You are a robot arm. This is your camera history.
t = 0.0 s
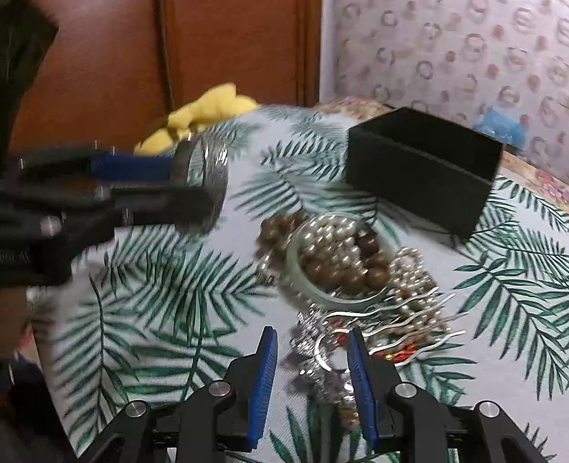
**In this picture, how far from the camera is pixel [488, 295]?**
Pixel [488, 295] sits about 15.4 centimeters away.

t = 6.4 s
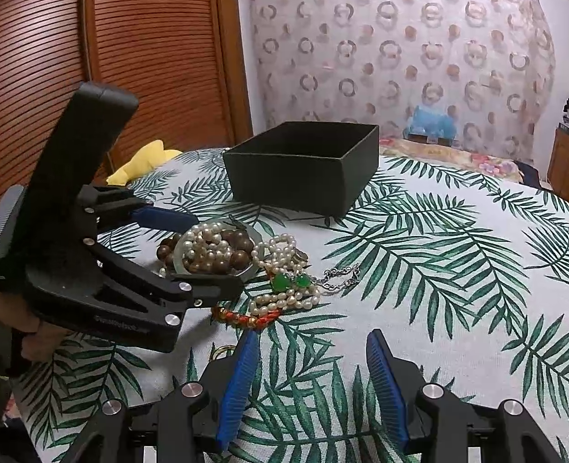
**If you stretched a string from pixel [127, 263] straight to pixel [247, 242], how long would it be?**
It's about 9.3 centimeters.

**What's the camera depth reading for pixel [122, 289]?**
I'd estimate 11.0 centimeters.

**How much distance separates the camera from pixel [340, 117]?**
Looks like 206.5 centimeters.

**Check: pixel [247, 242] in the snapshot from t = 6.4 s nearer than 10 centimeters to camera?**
no

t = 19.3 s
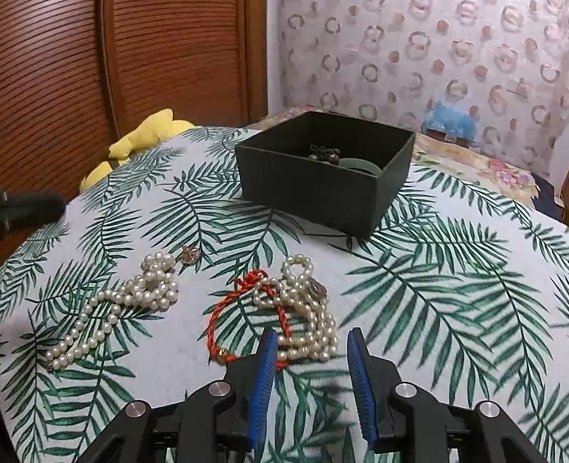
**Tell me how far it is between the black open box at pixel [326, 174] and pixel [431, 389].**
That's roughly 15.4 centimeters.

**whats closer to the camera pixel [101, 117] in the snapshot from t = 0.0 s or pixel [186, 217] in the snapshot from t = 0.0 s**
Looks like pixel [186, 217] in the snapshot from t = 0.0 s.

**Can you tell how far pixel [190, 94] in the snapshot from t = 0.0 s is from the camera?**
Looks like 89.7 centimeters.

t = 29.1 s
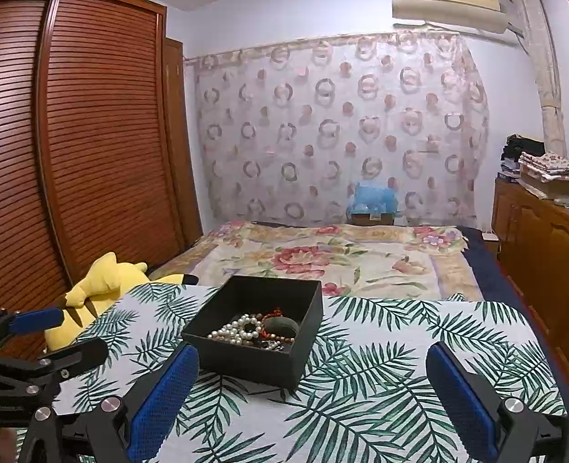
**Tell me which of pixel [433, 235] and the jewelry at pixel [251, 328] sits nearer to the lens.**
Going with the jewelry at pixel [251, 328].

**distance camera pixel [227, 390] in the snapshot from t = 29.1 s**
Approximately 25.9 centimeters.

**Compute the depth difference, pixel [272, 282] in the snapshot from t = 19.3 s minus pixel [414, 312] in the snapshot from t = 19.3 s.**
Pixel [272, 282] in the snapshot from t = 19.3 s sits 2.4 centimeters further back.

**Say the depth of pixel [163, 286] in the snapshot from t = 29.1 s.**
50.3 centimeters from the camera.

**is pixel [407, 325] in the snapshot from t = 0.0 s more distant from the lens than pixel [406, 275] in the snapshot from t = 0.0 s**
no

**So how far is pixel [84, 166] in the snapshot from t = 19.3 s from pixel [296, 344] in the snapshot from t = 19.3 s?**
The distance is about 99.8 centimeters.

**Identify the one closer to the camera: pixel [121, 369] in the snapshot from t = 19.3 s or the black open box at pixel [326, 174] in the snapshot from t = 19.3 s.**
Pixel [121, 369] in the snapshot from t = 19.3 s, I think.

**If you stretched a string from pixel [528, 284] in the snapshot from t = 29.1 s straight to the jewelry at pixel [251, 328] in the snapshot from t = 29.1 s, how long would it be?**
Just about 172.2 centimeters.

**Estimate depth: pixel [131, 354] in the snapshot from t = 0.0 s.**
It's 14.5 centimeters away.

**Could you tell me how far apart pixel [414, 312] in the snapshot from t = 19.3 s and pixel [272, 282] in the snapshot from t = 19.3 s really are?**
~9.4 centimeters

